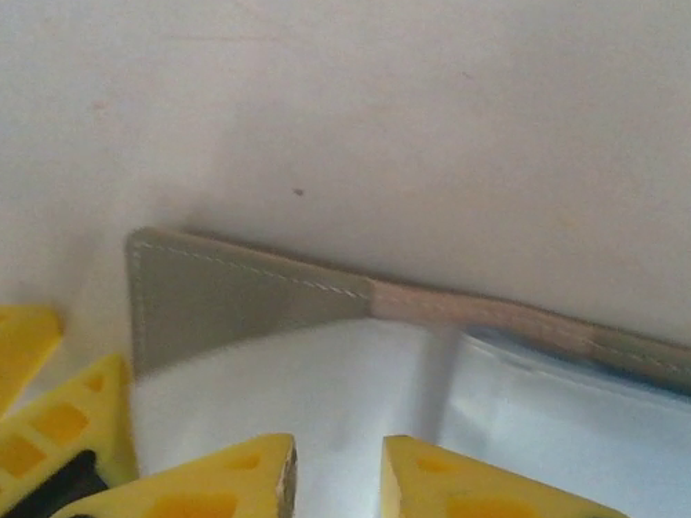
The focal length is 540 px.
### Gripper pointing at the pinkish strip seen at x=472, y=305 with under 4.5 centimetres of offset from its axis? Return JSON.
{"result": true}

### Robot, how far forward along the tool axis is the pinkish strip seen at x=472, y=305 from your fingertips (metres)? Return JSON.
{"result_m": 0.027}

